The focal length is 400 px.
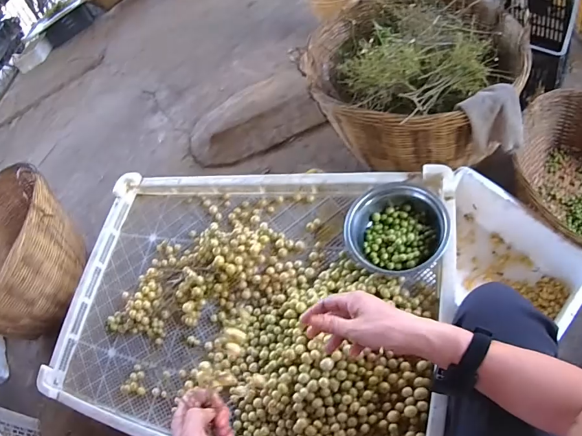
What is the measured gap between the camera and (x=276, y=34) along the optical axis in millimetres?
1908

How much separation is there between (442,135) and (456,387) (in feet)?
1.822

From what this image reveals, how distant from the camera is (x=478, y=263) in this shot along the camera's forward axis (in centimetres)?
93.5

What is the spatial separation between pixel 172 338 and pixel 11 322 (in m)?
0.675

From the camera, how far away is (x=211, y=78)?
1810 millimetres

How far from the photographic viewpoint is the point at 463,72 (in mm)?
747

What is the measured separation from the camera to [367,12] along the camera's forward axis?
104.4 centimetres

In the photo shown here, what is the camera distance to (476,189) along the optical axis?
3.041ft

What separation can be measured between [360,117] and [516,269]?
0.545 m

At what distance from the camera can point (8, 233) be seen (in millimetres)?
1352

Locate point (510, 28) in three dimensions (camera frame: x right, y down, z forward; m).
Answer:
(0.583, -0.493, 0.848)

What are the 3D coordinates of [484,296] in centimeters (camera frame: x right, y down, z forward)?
(26.2, 10.8, 48.9)

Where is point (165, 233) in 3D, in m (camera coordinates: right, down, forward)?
(-0.290, 0.038, 0.897)

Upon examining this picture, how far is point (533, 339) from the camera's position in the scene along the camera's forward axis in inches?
16.81

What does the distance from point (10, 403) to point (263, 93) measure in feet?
5.227

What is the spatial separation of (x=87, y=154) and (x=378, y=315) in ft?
5.992

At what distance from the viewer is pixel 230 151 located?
140.6cm

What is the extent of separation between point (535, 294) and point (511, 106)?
457mm
